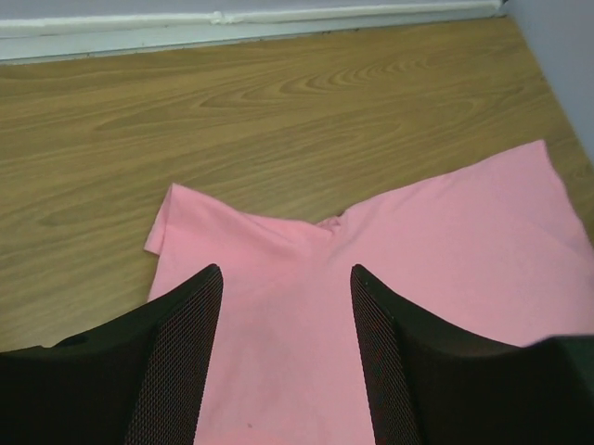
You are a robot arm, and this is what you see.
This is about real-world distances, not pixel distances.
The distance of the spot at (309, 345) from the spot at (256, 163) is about 7.2 inches.
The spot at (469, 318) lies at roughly 16.2 inches from the camera.
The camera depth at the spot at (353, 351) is 13.6 inches.
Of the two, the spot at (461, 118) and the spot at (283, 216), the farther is the spot at (461, 118).
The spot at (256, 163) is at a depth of 14.3 inches.
